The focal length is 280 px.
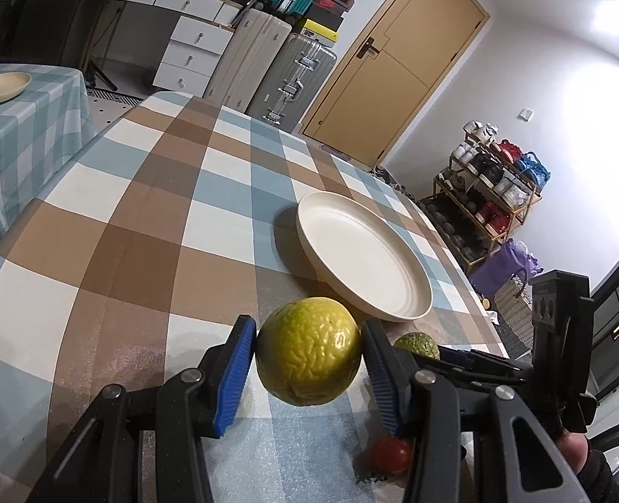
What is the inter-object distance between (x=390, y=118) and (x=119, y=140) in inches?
110.90

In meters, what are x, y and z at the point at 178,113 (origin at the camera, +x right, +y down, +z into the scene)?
(-0.209, -0.221, 0.368)

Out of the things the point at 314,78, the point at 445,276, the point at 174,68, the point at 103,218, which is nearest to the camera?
the point at 103,218

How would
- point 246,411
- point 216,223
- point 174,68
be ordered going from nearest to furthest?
point 246,411 < point 216,223 < point 174,68

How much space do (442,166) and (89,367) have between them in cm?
265.2

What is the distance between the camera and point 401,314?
11.69 inches

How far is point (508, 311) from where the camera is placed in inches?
38.89

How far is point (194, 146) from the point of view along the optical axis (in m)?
0.323

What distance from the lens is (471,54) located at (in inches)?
79.68

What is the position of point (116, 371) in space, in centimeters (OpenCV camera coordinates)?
(-10.6, 6.6, 11.5)

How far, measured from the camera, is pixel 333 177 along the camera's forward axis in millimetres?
508

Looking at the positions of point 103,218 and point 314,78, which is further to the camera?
point 314,78

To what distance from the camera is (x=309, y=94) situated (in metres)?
1.715

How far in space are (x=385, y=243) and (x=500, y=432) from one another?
0.363 meters

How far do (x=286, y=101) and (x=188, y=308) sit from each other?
186.9cm

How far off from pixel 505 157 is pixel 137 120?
6.147 ft

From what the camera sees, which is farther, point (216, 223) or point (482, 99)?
point (482, 99)

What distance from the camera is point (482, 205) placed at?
5.143ft

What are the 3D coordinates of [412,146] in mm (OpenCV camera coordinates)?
(1077, -1102, 2626)

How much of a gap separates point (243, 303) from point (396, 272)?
234 millimetres

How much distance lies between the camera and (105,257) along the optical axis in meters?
0.156

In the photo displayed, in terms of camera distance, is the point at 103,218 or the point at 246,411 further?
the point at 103,218

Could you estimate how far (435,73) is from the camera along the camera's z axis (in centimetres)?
221.7
